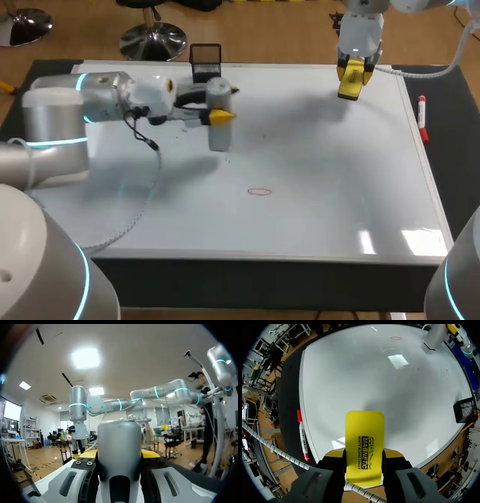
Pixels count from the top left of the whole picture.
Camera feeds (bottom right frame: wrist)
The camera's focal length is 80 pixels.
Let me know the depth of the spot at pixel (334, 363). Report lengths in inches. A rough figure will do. The camera is 8 inches from the spot at pixel (334, 363).
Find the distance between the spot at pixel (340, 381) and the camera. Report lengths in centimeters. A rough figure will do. About 20 centimeters.
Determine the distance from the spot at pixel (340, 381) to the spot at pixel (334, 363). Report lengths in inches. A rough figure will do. Roughly 3 inches.
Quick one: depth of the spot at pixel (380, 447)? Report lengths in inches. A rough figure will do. Estimated at 3 inches.
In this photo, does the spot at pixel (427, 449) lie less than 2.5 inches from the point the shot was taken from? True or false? False.
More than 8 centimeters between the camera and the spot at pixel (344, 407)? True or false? True.
